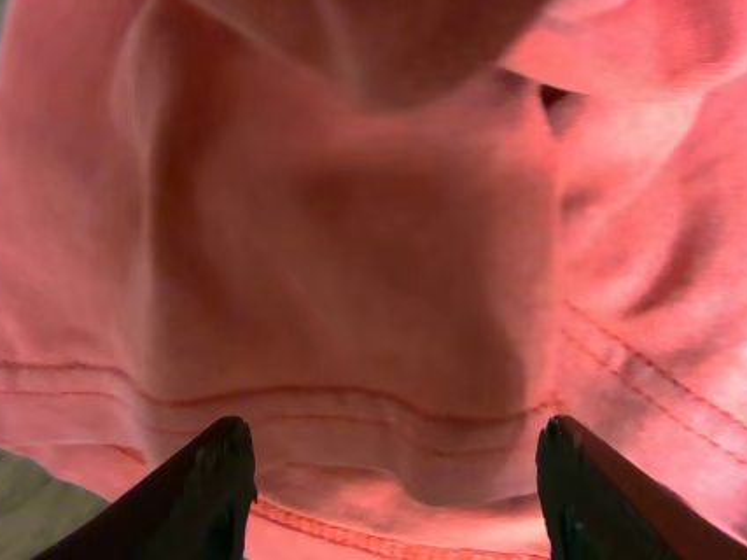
<question>How far are the fingers' ends from the red fabric @ (301, 237)? Give it in inches. A rough figure will do.</question>
<answer>2 in.</answer>
